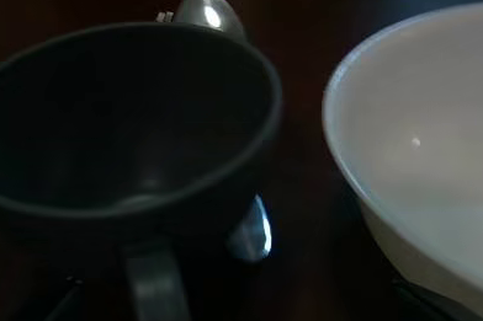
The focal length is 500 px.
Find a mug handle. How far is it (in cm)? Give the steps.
Position in the image: (149, 263)
Edge pixels: (135, 310), (184, 298)
Size in the image = sqrt((184 - 135)**2 + (310 - 298)**2) = 50 px
Actual size ~ 1.0 cm
Depth = focal length * actual size / size in the image = 500 * 1.0 / 50 = 10.0 cm
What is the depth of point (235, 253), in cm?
17.0
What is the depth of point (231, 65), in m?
0.162
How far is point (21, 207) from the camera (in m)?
0.107
